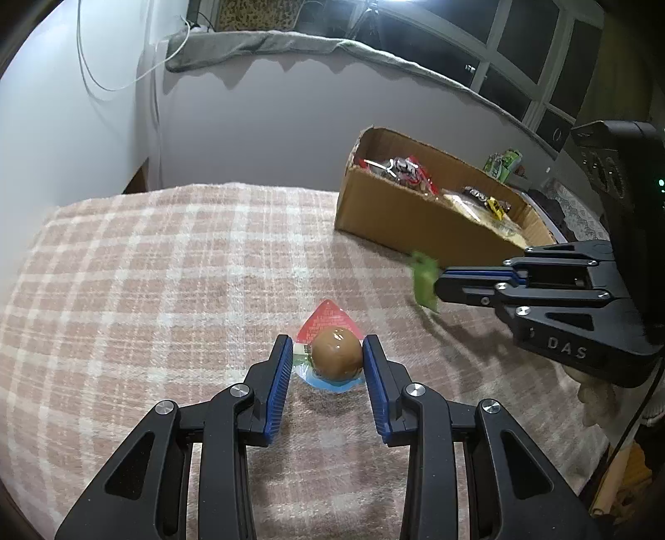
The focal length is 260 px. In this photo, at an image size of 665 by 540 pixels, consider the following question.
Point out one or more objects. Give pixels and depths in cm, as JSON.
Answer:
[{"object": "pink-and-white plaid cloth", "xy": [166, 270], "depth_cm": 16.3}]

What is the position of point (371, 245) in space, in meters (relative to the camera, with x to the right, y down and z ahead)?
(0.039, -0.027, 0.226)

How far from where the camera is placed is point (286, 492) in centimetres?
9.2

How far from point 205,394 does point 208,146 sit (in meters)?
0.635

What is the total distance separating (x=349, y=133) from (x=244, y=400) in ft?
2.271

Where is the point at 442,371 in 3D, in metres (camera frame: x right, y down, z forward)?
(0.080, 0.067, 0.158)

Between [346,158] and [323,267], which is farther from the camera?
[346,158]

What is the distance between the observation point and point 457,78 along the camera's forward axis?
1.088 meters

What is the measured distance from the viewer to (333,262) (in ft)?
0.666

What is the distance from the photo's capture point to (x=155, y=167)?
53.9 cm

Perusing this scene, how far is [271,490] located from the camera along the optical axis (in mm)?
91

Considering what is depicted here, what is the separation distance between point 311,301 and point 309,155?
1.913 feet

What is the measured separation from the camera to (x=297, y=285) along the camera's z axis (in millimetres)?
181

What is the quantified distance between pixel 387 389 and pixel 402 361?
8.5 centimetres

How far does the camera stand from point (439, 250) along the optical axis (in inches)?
8.24

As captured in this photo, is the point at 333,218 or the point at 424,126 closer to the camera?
the point at 333,218

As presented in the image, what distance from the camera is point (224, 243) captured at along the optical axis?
0.191 metres

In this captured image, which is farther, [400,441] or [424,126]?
[424,126]
